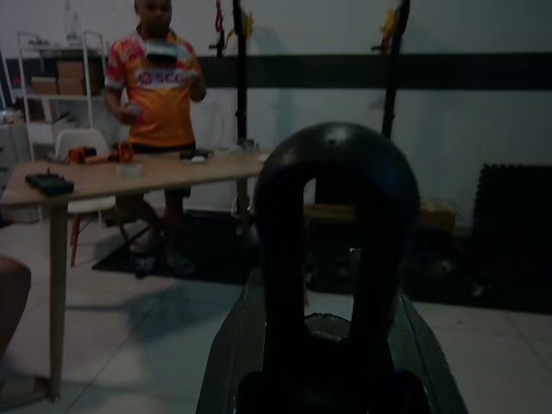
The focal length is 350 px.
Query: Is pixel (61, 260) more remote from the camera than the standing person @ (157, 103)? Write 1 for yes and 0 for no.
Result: 0
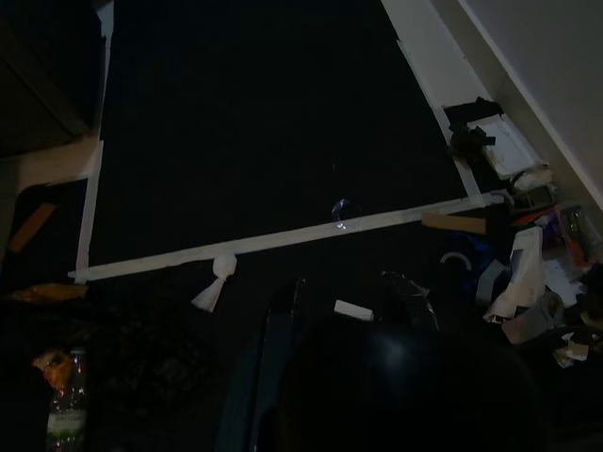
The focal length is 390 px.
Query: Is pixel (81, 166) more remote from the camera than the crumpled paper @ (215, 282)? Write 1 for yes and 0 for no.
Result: 1
